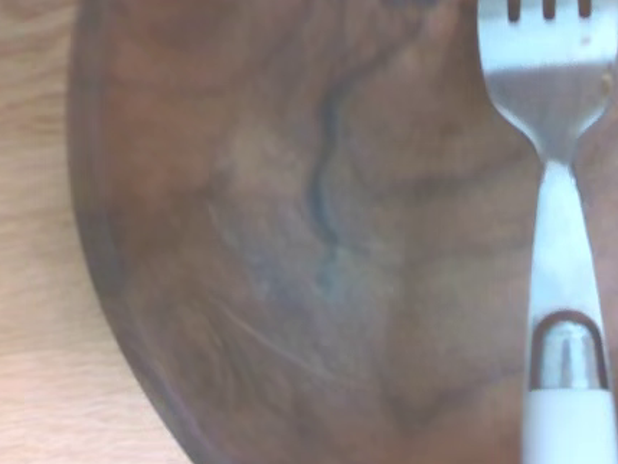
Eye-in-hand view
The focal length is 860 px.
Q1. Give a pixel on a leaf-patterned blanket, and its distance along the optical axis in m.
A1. Not in the image.

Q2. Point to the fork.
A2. (556, 149)

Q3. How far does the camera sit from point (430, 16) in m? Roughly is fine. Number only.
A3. 0.19

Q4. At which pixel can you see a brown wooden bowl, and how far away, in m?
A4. (316, 262), 0.19m

